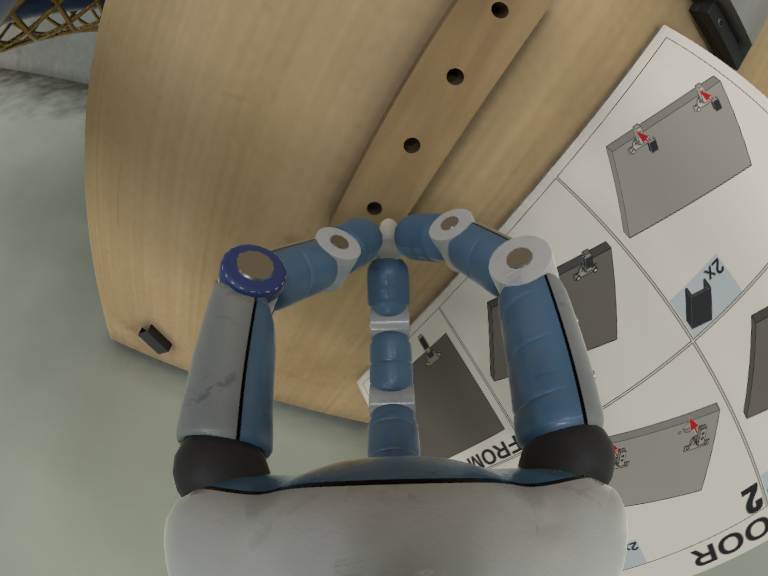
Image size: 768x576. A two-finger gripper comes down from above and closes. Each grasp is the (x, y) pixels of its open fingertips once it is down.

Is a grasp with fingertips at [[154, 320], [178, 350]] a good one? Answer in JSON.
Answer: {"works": false, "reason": "slips"}

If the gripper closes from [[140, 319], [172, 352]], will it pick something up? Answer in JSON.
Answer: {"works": true}

